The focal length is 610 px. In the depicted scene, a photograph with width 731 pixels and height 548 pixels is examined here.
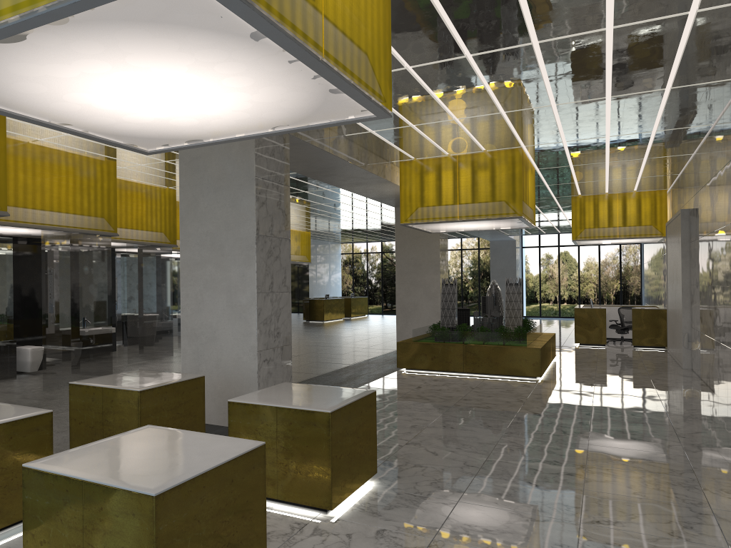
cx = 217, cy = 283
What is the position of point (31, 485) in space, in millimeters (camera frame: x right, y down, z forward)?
(-1405, 1519, 4574)

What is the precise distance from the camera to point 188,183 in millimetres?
11206

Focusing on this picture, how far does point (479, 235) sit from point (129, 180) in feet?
82.1

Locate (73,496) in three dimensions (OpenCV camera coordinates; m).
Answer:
(-1.03, 1.52, 4.34)

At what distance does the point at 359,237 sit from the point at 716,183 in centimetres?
3123

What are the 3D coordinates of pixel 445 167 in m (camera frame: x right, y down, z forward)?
(6.10, -3.11, 16.31)

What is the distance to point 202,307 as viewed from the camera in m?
11.0

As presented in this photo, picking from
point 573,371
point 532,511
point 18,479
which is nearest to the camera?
point 18,479

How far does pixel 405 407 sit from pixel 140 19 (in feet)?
34.0

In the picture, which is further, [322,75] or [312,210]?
[312,210]

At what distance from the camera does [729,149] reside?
11717 mm

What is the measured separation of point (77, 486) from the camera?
4315mm

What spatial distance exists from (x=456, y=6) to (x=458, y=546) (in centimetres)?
617

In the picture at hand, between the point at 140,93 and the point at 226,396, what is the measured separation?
670 cm

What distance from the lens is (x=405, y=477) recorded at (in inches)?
309

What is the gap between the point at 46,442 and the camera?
656cm

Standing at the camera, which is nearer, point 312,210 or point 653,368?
point 653,368

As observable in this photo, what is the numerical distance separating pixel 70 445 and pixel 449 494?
4.99m

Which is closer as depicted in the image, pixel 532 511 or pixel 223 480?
pixel 223 480

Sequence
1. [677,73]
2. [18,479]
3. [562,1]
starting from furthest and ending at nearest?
[677,73], [562,1], [18,479]

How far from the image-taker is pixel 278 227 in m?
11.2

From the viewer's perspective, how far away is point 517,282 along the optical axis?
18050 millimetres

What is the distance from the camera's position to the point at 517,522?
6347 millimetres
